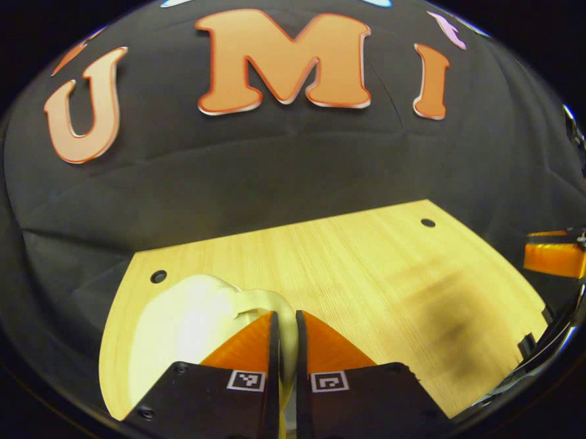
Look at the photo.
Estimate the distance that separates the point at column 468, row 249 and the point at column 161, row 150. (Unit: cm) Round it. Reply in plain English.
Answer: Measured in 3D, the distance from the point at column 468, row 249 to the point at column 161, row 150 is 90cm.
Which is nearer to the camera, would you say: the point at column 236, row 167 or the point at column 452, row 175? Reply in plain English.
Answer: Weighing the point at column 236, row 167 against the point at column 452, row 175 for camera distance, the nearer is the point at column 236, row 167.
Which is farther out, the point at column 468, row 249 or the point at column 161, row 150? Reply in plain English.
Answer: Seen from the camera, of the point at column 468, row 249 and the point at column 161, row 150 the further one is the point at column 468, row 249.
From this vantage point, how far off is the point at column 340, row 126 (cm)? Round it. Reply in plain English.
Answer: The distance from the camera to the point at column 340, row 126 is 45cm.
